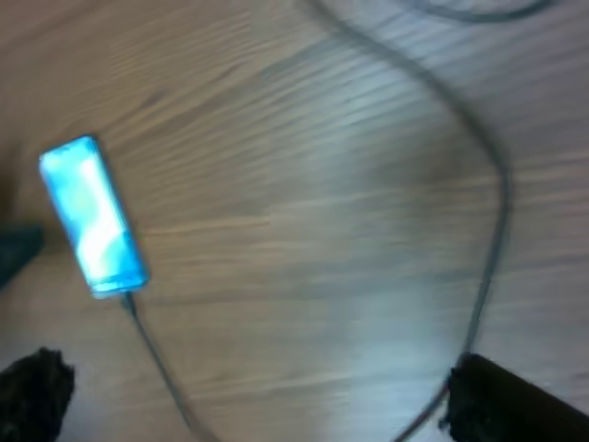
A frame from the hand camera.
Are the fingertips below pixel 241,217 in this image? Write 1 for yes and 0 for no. 1
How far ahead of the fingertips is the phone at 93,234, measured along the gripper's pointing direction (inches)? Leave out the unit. 11.8
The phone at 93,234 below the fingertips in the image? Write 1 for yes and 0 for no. 0
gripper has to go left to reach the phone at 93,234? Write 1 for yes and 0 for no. 1
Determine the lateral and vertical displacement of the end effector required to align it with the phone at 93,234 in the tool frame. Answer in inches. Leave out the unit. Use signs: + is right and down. -7.1, 4.4
